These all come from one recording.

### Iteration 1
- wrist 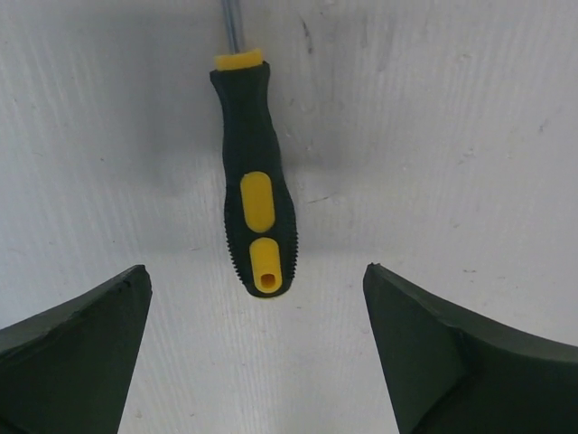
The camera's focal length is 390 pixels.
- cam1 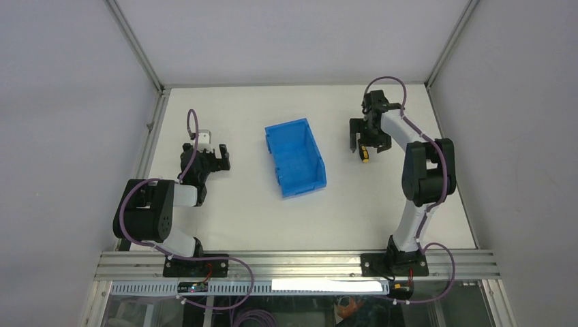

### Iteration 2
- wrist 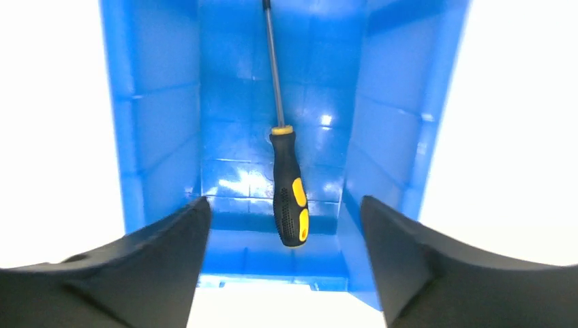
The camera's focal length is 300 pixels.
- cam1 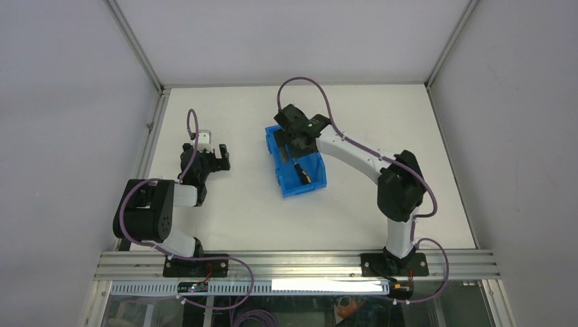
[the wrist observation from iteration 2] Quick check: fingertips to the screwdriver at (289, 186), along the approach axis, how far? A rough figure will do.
6 cm
